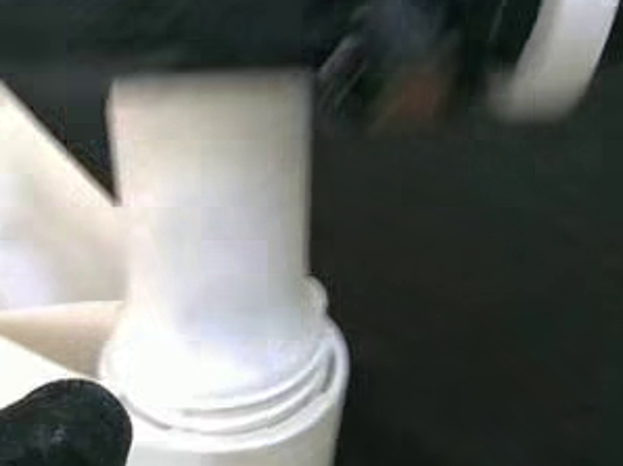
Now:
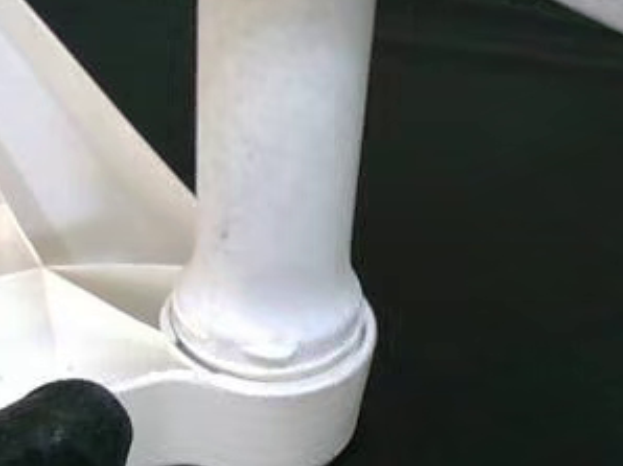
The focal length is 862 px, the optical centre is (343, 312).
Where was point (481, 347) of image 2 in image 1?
[457, 365]
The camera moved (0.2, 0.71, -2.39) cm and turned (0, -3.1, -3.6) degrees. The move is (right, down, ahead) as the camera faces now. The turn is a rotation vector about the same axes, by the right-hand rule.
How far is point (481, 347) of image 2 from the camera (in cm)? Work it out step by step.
Same point in image 1: (457, 365)
Lens distortion: small
Without the rotation = (457, 365) rotated by (0, 3.1, 3.6) degrees = (501, 374)
Shift in y = 374 - 347 = 27 px
Pixels from centre = 374 - 312 = 62 px
Depth = (focal length * move down - pixels from centre * move ahead) / shift = (862 * 0.71 - 62 * (-2.39)) / 27 = (612.02 - (-148.18)) / 27 = 760.2 / 27 = 28.2 cm
